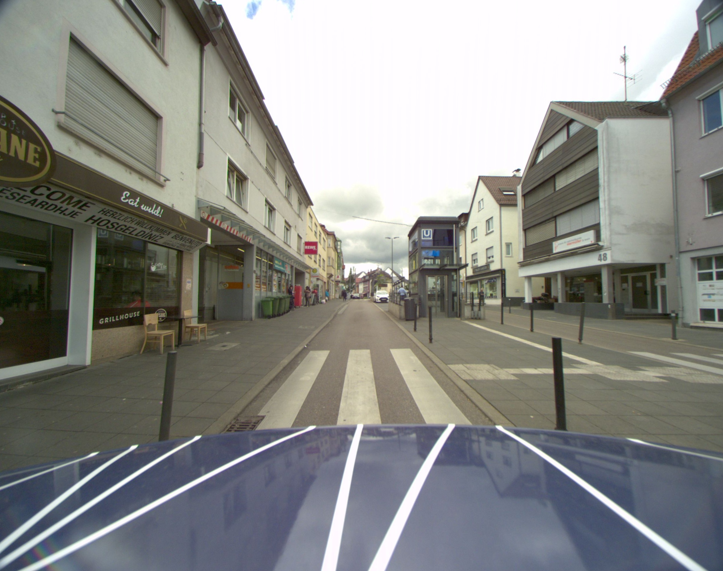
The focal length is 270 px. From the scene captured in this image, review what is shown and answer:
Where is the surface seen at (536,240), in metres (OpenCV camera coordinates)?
(12.85, -3.25, 19.90)

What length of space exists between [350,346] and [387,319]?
666 centimetres

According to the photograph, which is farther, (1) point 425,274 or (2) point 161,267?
(1) point 425,274

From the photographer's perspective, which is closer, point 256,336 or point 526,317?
point 256,336

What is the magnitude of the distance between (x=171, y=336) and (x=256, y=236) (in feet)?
18.0

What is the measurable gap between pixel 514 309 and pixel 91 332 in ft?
80.3

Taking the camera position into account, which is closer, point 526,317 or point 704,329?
point 704,329

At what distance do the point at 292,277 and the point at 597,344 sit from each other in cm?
1654

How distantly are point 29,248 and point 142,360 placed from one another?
452 centimetres

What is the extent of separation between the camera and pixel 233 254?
45.5 feet

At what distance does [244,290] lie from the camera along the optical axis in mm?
11875

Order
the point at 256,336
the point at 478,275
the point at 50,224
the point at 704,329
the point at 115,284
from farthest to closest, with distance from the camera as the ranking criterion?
the point at 478,275
the point at 704,329
the point at 256,336
the point at 115,284
the point at 50,224

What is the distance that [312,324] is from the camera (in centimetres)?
1239

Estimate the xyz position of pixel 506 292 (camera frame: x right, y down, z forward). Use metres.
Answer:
(12.90, 0.62, 24.05)

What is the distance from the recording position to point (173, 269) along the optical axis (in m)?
7.11

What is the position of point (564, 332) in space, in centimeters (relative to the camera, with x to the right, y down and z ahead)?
(806, 189, 1072)

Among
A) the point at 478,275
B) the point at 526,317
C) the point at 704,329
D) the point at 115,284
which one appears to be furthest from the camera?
the point at 478,275

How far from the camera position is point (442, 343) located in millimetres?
7875

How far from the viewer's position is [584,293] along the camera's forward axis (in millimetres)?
18736

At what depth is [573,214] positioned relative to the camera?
16.4 m

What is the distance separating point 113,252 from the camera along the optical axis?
22.8 feet

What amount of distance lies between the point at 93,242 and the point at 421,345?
25.2 ft

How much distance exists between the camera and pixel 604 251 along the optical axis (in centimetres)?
1400
